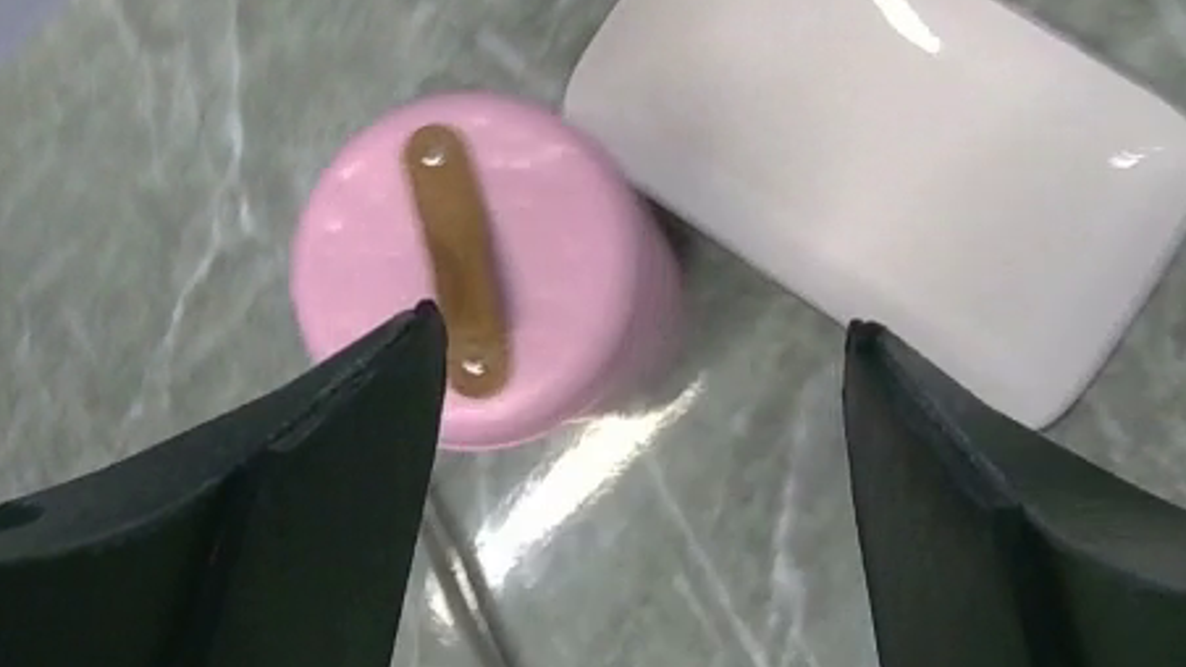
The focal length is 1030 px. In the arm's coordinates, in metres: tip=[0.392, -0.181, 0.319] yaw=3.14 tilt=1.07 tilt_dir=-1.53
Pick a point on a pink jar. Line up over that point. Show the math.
Pink jar: pixel (481, 269)
Going straight down, the gripper lands at: (734, 389)
Offset right in the picture ≈ -0.064 m
Offset up in the picture ≈ 0.029 m
Picture right, in the arm's axes = (cos(yaw), sin(yaw)) = (cos(3.14), sin(3.14)) = (-1.000, 0.002)
Picture up, in the arm's axes = (-sin(yaw), cos(yaw)) = (-0.002, -1.000)
Move = offset right × picture right + offset up × picture up = -0.064 × (-1.000, 0.002) + 0.029 × (-0.002, -1.000) = (0.064, -0.029) m
New position = tip + move = (0.392, -0.181) + (0.064, -0.029) = (0.456, -0.210) m
Distance to move = √(0.064² + (-0.029)²) = 0.070 m
Lined up before moving (within 0.02 m)? 0.070 ≥ 0.02, so no
